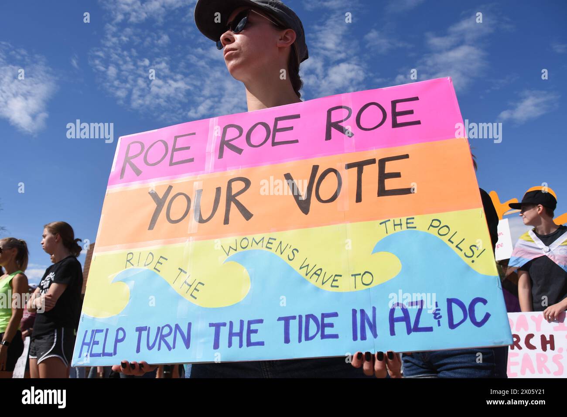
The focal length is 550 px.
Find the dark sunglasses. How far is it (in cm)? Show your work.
Position in the image: (240, 24)
Opposite edges: (216, 41), (260, 13)
Span in pixels = sqrt((260 - 216)^2 + (41 - 13)^2) = 52 px
Physical span: about 10.6 cm
Depth = focal length * physical span / span in pixels = 550 * 10.6 / 52 = 112.1 cm
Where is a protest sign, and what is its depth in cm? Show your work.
Position in the image: (294, 235)
Opposite edges: (93, 265), (481, 207)
Span in pixels = sqrt((481 - 93)^2 + (265 - 207)^2) = 392 px
Physical span: about 69.0 cm
Depth = focal length * physical span / span in pixels = 550 * 69.0 / 392 = 96.8 cm
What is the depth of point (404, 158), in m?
0.959
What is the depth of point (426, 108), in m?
0.990
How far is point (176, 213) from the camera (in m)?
1.051
